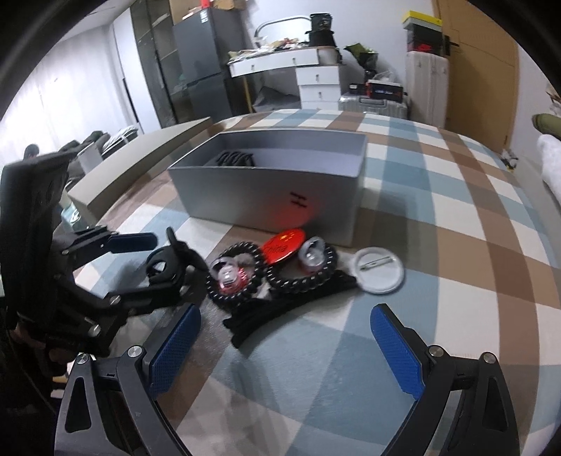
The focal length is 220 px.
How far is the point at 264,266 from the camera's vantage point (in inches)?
5.89

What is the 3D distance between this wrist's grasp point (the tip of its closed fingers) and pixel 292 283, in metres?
0.013

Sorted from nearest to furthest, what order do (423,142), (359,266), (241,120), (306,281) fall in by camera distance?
(306,281) < (359,266) < (423,142) < (241,120)

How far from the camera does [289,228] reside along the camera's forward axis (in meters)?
0.182

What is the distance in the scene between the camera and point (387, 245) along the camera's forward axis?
168 millimetres

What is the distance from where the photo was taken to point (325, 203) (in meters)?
0.150

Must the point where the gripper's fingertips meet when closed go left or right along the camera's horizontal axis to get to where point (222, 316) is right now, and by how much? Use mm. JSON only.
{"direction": "left", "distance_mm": 47}

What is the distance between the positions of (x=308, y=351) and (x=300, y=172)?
115 millimetres

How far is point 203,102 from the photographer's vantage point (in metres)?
1.745

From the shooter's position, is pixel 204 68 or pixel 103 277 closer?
pixel 103 277

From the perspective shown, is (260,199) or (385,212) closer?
(260,199)

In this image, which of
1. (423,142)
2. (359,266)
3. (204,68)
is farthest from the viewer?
(204,68)

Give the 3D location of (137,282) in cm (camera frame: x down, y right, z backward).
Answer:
(3.8, -14.7, -17.4)

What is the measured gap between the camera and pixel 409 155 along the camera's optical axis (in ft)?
0.929

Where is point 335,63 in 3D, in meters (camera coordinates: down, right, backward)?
(-1.379, 0.373, -1.191)

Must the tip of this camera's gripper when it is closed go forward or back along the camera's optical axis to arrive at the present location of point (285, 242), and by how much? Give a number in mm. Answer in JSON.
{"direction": "forward", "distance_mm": 32}

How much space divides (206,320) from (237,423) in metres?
0.076

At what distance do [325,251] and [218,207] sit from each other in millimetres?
112

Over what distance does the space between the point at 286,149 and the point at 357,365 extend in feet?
0.724

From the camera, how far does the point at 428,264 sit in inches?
5.84

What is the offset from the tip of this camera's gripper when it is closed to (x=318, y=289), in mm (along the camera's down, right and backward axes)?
(-6, 20, -11)

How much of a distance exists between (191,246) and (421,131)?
1.632 feet

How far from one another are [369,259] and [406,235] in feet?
0.161

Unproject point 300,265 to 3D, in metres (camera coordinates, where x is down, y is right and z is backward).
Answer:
(0.016, 0.010, -0.157)

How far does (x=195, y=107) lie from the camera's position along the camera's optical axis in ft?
5.932

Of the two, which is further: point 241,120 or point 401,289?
point 241,120

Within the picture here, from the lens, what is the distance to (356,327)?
0.414 ft
